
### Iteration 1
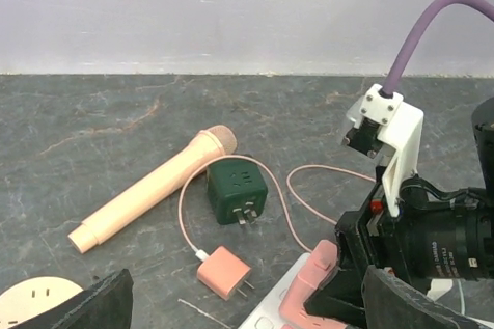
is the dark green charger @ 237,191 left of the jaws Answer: yep

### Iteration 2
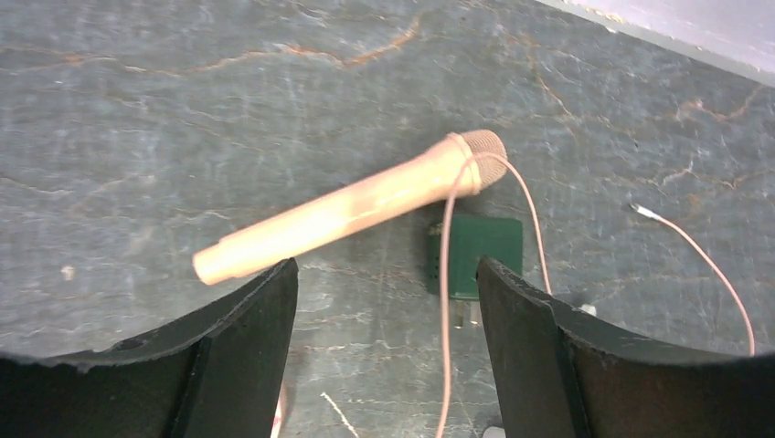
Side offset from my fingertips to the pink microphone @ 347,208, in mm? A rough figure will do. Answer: 30 mm left
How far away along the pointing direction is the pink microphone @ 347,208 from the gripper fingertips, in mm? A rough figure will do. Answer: 102 mm
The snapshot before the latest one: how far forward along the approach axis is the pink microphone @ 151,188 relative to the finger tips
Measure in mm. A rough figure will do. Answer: 280 mm
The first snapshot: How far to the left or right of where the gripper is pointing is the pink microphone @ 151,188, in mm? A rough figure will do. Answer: 116 mm left
